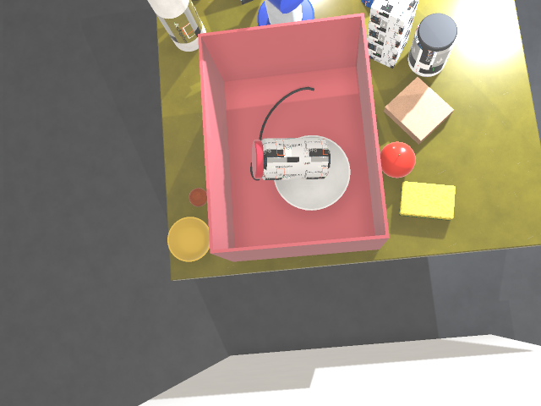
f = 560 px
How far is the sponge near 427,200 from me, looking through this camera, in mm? 1111 mm
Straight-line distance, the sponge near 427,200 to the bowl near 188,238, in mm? 494 mm
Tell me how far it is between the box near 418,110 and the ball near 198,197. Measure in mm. 485 mm
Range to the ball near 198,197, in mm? 1152 mm
